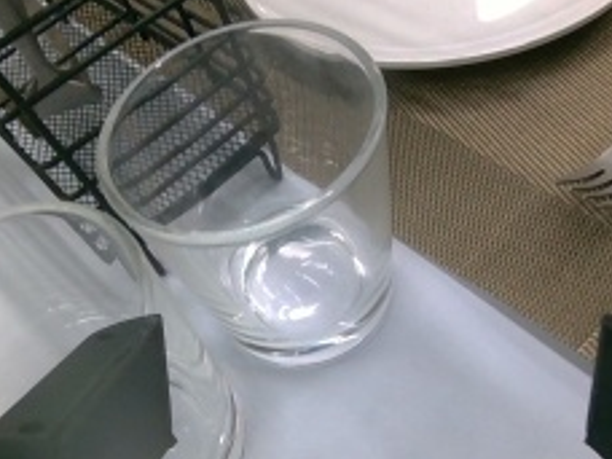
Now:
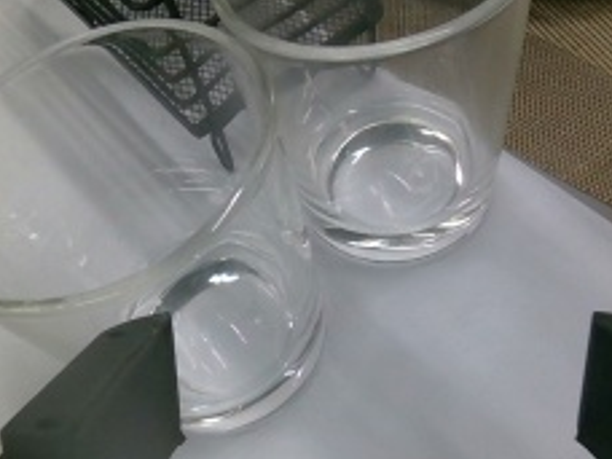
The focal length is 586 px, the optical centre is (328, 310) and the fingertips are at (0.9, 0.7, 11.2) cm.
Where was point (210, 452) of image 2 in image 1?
out of view
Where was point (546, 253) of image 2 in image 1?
[443, 346]
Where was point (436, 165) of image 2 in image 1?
[338, 269]
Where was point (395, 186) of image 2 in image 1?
[305, 285]
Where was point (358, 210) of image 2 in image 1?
[271, 317]
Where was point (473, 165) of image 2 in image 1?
[373, 269]
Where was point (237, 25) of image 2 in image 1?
[117, 206]
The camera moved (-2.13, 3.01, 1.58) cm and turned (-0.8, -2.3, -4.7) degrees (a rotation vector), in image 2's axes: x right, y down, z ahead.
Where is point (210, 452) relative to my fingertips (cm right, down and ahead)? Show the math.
Same point in image 1: out of view, so can't triangulate
Estimated depth ≈ 16.7 cm
Right of the camera = (x - centre x) * depth / focal length = (210 - 328) * 16.7 / 586 = -3.4 cm
Down from the camera = (y - centre y) * depth / focal length = (452 - 310) * 16.7 / 586 = 4.0 cm
Offset = (right, down, depth) - fingertips = (-3.4, 4.0, 16.7) - (0.9, 0.7, 11.2) = (-4.3, 3.3, 5.5) cm
Between the fingers? no
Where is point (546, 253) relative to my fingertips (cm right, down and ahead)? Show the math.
Same point in image 1: (443, 346)
Lens distortion: small
Without the rotation = (443, 346) rotated by (0.8, 2.3, 4.7) degrees = (464, 348)
Shift in y = 348 - 253 = 95 px
Pixels from centre = 348 - 310 = 38 px
Depth = (focal length * move down - pixels from centre * move ahead) / shift = (586 * 3.01 - 38 * 1.58) / 95 = (1763.86 - 60.04) / 95 = 1703.82 / 95 = 17.9 cm
Right of the camera = (x - centre x) * depth / focal length = (546 - 328) * 17.9 / 586 = 6.7 cm
Down from the camera = (y - centre y) * depth / focal length = (253 - 310) * 17.9 / 586 = -1.7 cm
Offset = (right, down, depth) - fingertips = (6.7, -1.7, 17.9) - (0.9, 0.7, 11.2) = (5.8, -2.4, 6.7) cm
Between the fingers? no
